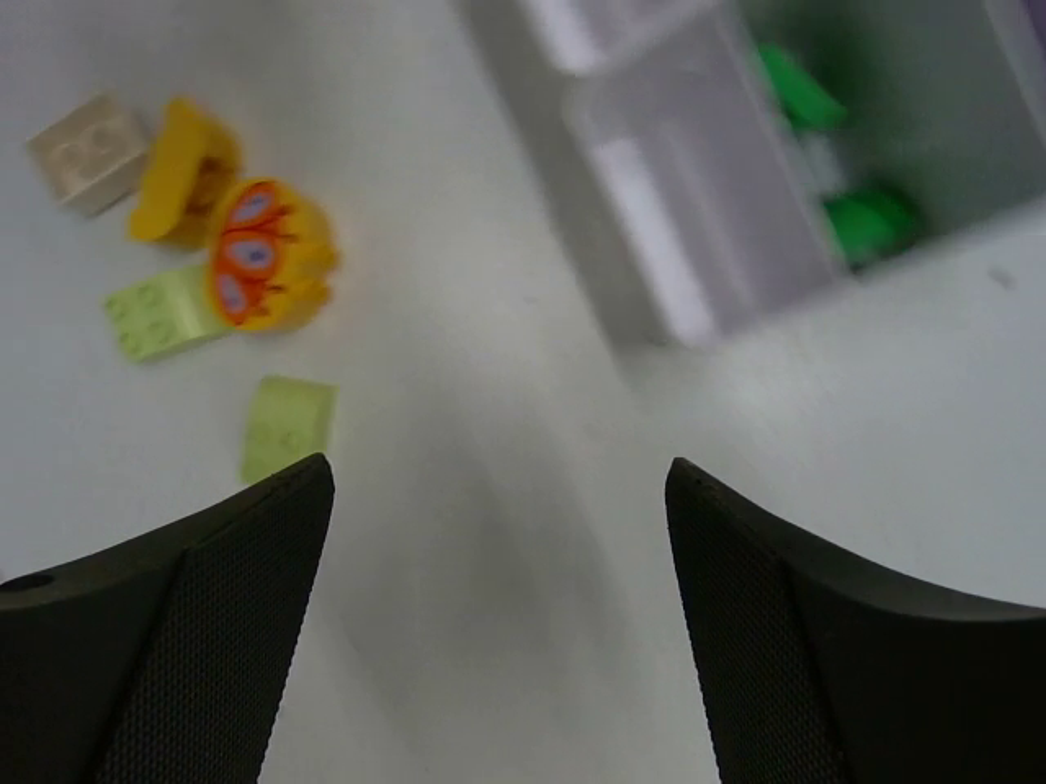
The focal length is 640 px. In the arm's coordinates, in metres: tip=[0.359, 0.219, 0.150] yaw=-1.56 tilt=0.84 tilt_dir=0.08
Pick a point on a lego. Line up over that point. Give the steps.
Lego: pixel (92, 154)
Going straight down, the gripper lands at: (534, 424)
Offset right in the image ≈ -0.194 m
Offset up in the image ≈ 0.117 m
Image right, in the arm's axes = (cos(yaw), sin(yaw)) = (cos(-1.56), sin(-1.56)) = (0.011, -1.000)
Image up, in the arm's axes = (-sin(yaw), cos(yaw)) = (1.000, 0.011)
Move = offset right * image right + offset up * image up = -0.194 * (0.011, -1.000) + 0.117 * (1.000, 0.011) = (0.115, 0.195) m
Target = tip + move = (0.359, 0.219) + (0.115, 0.195) = (0.474, 0.414) m
Length of the move = sqrt(0.115^2 + 0.195^2) = 0.226 m
Lined up to begin with (within 0.02 m)? 0.226 >= 0.02, so no
